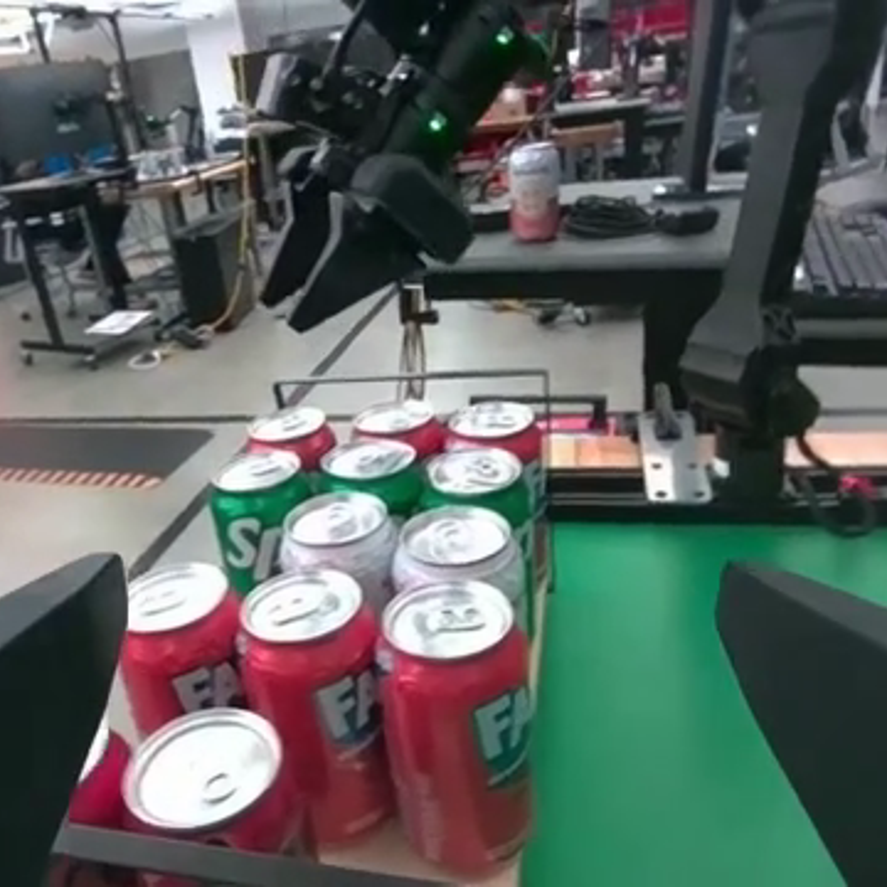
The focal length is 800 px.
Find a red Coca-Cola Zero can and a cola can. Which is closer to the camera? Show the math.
Red Coca-Cola Zero can: pixel (291, 429), depth ≈ 54.2 cm
Cola can: pixel (533, 158), depth ≈ 104.7 cm
Comparison: 54.2 < 104.7
Answer: red Coca-Cola Zero can
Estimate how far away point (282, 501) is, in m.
0.477
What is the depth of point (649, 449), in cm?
76.8
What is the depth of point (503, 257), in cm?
104.9
